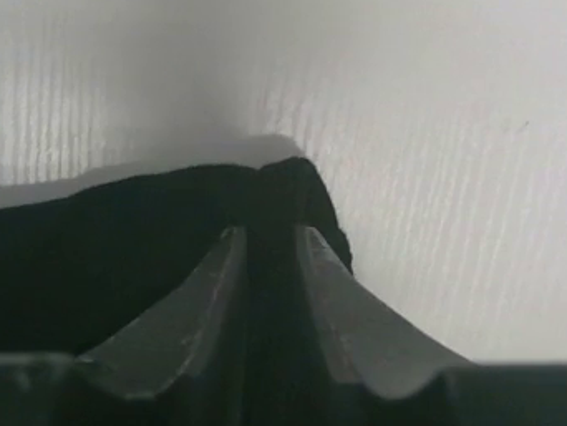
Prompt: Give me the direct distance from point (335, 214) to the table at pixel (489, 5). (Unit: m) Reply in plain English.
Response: The direct distance between point (335, 214) and the table at pixel (489, 5) works out to 0.071 meters.

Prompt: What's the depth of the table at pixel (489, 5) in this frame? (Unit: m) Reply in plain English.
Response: The table at pixel (489, 5) appears at a camera distance of 0.173 meters.

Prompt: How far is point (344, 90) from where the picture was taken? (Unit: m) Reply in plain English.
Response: In camera coordinates, point (344, 90) has a depth of 0.171 meters.

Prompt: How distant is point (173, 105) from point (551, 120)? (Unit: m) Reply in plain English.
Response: The distance from point (551, 120) to point (173, 105) is 0.108 meters.

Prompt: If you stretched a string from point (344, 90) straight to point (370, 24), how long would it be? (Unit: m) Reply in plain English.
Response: Point (370, 24) lies at a distance from point (344, 90) of about 0.019 meters.

